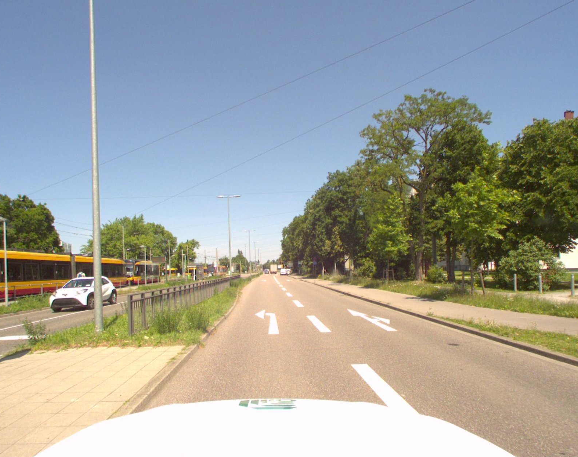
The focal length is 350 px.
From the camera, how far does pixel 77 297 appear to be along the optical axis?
1519 centimetres

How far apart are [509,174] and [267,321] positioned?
21.5 metres

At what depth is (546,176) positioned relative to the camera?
21.2m

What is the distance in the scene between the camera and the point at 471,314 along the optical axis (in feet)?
34.6

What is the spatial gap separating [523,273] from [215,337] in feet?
59.3

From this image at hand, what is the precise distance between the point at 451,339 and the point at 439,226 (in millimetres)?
24529

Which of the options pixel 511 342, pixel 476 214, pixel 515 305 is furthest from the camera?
pixel 476 214

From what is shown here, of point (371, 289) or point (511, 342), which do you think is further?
point (371, 289)

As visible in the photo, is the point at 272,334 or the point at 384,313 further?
the point at 384,313

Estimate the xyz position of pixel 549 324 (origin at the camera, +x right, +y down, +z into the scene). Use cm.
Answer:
(601, 224, 849)

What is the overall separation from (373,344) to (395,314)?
16.2ft

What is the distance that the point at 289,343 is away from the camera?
7.06m

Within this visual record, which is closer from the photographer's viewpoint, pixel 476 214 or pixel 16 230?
pixel 476 214

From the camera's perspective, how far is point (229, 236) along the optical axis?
3382cm

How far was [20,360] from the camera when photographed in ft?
18.4

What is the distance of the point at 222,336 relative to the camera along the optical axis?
7.84 meters

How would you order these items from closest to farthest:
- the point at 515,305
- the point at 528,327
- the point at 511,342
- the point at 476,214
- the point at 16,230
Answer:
1. the point at 511,342
2. the point at 528,327
3. the point at 515,305
4. the point at 476,214
5. the point at 16,230

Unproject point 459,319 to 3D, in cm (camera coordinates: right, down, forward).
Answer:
(449, 240, 951)

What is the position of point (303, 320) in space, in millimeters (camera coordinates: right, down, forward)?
(392, 2722, 10293)

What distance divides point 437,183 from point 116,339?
31.6 metres

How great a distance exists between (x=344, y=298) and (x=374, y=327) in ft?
30.6

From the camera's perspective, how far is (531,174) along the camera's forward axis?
75.0ft

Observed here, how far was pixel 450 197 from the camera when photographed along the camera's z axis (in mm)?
14592
